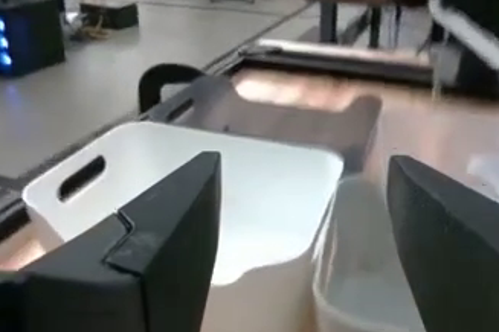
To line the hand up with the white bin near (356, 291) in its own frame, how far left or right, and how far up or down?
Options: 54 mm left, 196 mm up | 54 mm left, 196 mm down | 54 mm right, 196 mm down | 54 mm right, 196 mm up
54 mm right, 196 mm down
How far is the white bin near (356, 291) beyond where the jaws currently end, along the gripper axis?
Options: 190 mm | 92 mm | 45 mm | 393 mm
190 mm
